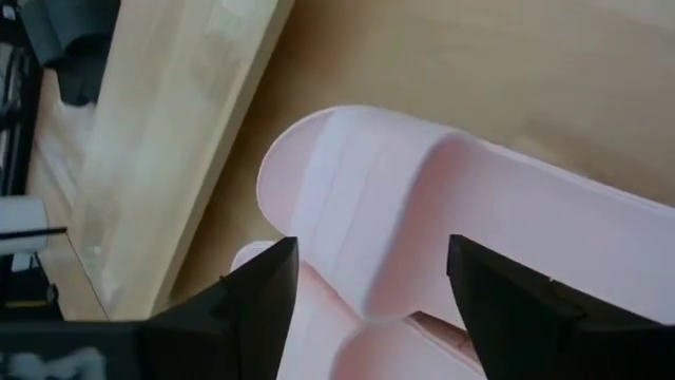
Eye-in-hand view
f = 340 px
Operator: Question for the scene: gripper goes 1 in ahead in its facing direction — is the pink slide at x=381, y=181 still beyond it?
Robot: yes
